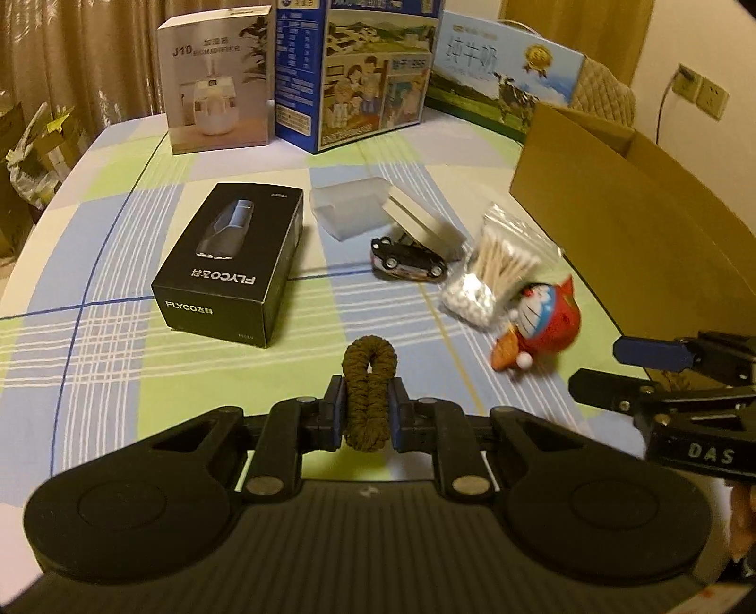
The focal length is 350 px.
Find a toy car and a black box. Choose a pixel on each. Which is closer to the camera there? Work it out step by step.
Toy car: at (405, 260), depth ≈ 26.7 cm
Black box: at (219, 284), depth ≈ 20.0 cm
Compare the depths: 20.0 < 26.7
Answer: black box
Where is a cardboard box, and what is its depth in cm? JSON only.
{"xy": [353, 63], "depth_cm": 34.6}
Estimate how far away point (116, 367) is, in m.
0.195
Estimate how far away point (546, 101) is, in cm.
45.6
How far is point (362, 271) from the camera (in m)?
0.282
